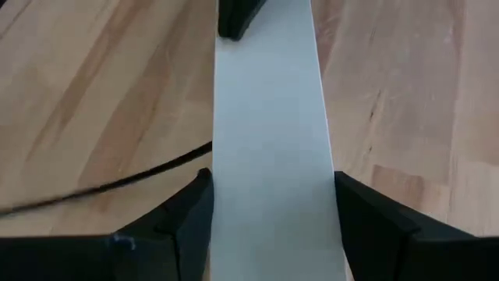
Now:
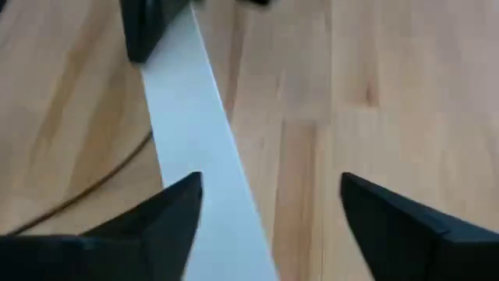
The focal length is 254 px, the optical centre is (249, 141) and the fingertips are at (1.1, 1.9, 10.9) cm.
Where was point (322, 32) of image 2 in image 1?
[448, 45]
